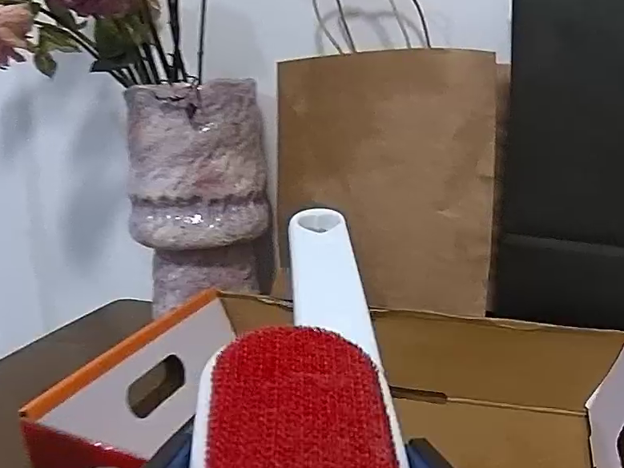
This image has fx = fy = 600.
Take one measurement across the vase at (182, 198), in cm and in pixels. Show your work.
True size ≈ 12.5 cm
Opposite edges: (130, 202), (266, 194)
Size in the image = √((266 - 130)² + (202 - 194)²) = 136 px
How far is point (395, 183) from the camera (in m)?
0.482
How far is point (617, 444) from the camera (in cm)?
32.3
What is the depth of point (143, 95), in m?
0.480
